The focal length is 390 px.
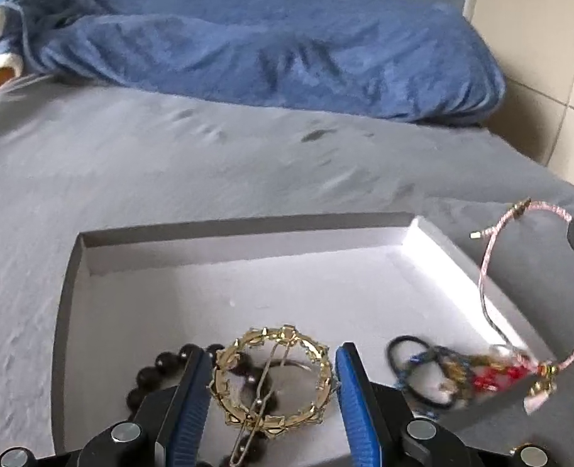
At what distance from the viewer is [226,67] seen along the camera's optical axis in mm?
847

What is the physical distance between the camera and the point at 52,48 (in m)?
0.710

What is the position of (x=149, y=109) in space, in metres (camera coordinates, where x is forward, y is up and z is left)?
(0.652, 0.229, 0.248)

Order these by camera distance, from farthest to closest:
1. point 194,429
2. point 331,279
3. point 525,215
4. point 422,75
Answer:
point 422,75
point 525,215
point 331,279
point 194,429

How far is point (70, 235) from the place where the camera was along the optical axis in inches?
11.81

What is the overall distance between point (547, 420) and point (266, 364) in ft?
0.667

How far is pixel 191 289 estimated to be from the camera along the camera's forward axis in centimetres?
26.6

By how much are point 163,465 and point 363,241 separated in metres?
0.292

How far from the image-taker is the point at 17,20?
645mm

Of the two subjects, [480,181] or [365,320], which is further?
[480,181]

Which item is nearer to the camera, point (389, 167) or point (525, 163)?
point (389, 167)

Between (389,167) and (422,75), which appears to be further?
(422,75)

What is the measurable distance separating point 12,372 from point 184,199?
0.246m

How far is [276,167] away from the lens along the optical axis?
1.618 ft

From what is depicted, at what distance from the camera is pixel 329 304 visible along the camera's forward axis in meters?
0.276

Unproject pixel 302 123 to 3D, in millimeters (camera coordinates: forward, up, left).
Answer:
(725, 211, -31)

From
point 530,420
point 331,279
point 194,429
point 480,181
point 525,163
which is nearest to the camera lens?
point 194,429

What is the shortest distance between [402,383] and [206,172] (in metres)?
0.328

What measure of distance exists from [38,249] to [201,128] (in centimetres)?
36.2

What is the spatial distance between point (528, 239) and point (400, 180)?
0.654 ft

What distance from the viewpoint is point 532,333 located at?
0.230 metres

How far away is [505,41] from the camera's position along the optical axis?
1475 millimetres

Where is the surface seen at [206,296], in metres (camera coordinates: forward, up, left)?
(0.263, -0.043, 0.056)
